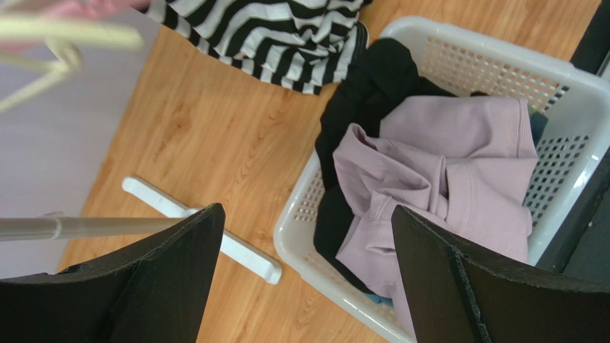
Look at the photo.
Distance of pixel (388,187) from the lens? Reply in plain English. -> Roughly 303 millimeters from the viewpoint.
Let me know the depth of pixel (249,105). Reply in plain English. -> 558 millimeters from the camera.
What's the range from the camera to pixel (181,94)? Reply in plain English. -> Roughly 611 millimeters from the viewpoint.
